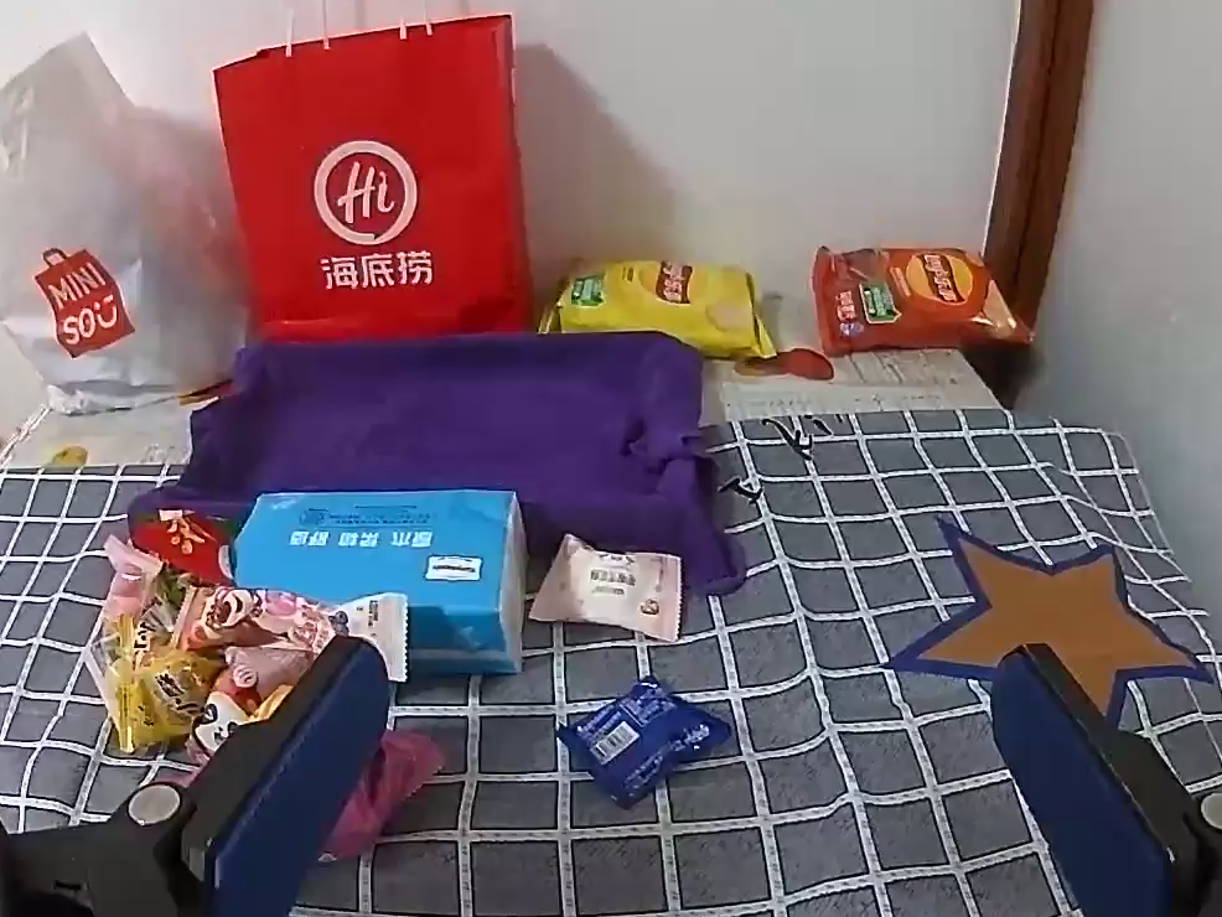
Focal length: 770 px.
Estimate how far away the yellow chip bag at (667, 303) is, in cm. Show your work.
Physical size: about 16.7 cm
Endpoints: (563, 288), (760, 318)
Size in pixels = sqrt((760 - 563)^2 + (318 - 288)^2) = 199 px
Distance from the camera = focal length * physical size / size in pixels = 770 * 16.7 / 199 = 64.6 cm
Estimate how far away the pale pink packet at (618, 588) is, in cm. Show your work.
Physical size: about 7.5 cm
Endpoints: (545, 576), (681, 599)
Size in pixels = sqrt((681 - 545)^2 + (599 - 576)^2) = 138 px
Distance from the camera = focal length * physical size / size in pixels = 770 * 7.5 / 138 = 41.8 cm
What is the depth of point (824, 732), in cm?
33.6
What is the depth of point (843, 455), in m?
0.518
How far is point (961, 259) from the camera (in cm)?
68.4
